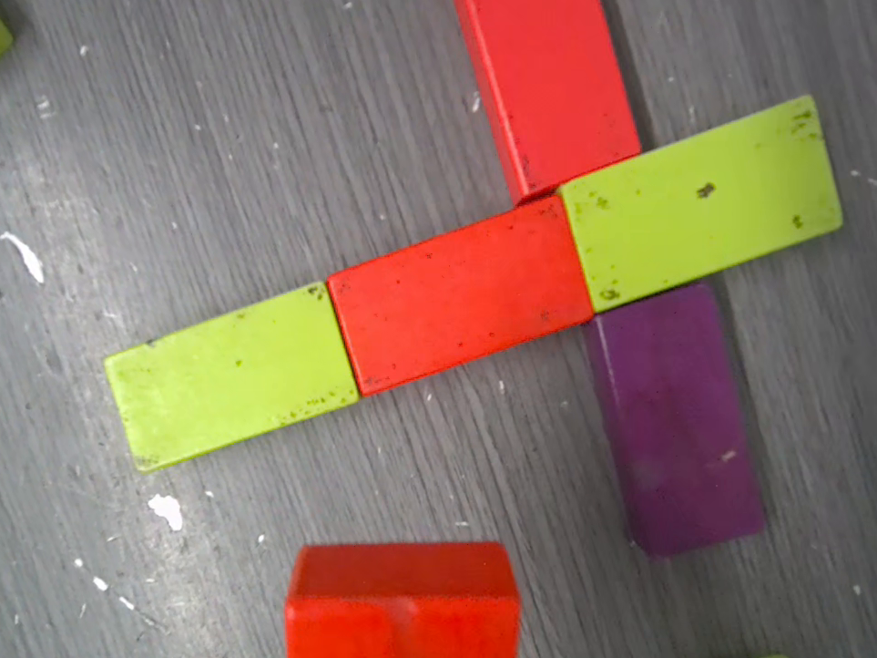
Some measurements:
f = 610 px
I'm curious how long the purple block at (661, 364) is.
A: 5.8 cm
B: 9.0 cm
A
To pick up the purple block at (661, 364), how wide is it across?
A: 0.8 cm
B: 3.1 cm
C: 6.3 cm
D: 1.5 cm
B
